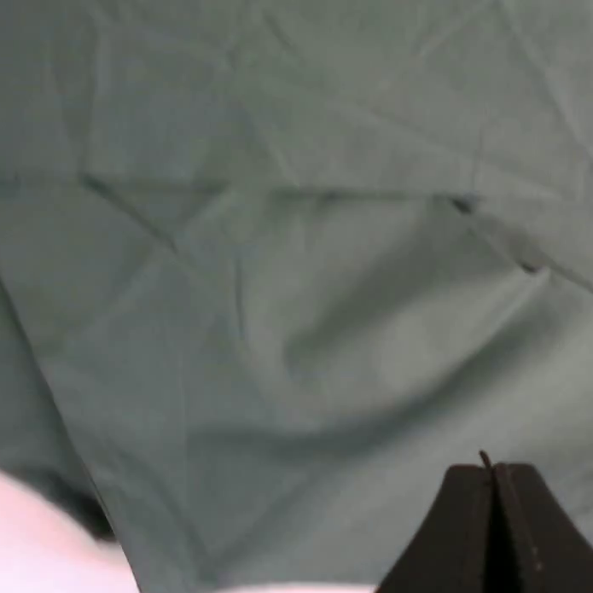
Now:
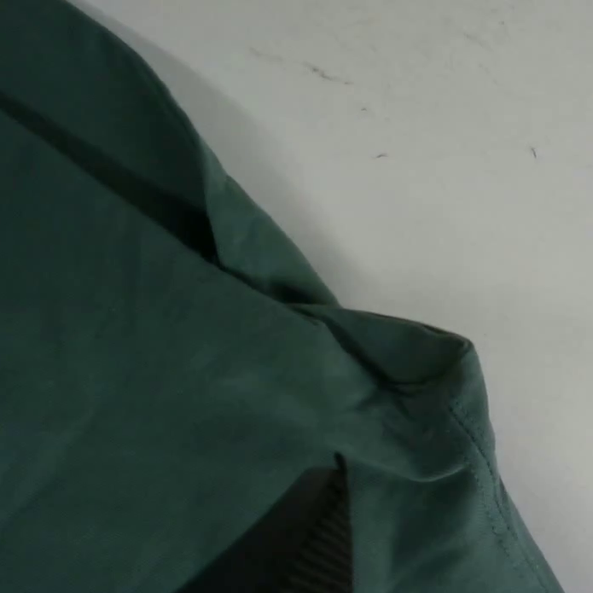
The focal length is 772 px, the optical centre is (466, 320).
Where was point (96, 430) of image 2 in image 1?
out of view
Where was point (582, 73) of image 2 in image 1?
out of view
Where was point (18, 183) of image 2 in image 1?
out of view
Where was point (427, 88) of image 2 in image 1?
out of view
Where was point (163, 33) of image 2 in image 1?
out of view
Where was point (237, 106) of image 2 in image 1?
out of view
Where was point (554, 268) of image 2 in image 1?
out of view
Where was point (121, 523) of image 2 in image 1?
out of view
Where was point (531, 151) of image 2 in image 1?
out of view
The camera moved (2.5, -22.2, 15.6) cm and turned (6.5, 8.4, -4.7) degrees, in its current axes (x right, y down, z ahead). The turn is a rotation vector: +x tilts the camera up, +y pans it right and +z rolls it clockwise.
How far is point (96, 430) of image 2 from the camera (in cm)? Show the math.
In image 1: out of view, so can't triangulate
Depth ≈ 21.7 cm
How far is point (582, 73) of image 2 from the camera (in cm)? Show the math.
In image 1: out of view, so can't triangulate
Depth ≈ 26.4 cm
